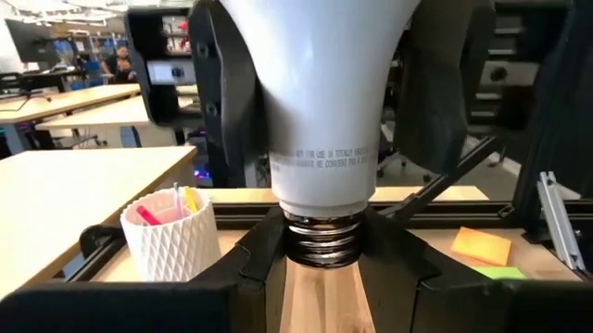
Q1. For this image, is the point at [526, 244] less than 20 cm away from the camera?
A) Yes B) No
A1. B

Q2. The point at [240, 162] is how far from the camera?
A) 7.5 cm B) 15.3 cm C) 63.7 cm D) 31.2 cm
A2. A

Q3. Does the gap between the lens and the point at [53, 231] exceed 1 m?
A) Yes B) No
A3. B

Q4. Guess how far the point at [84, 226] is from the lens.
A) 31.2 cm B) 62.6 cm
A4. B

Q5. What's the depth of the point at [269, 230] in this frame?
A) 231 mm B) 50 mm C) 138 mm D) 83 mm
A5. D

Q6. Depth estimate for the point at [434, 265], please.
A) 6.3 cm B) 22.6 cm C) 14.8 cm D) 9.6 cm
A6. A

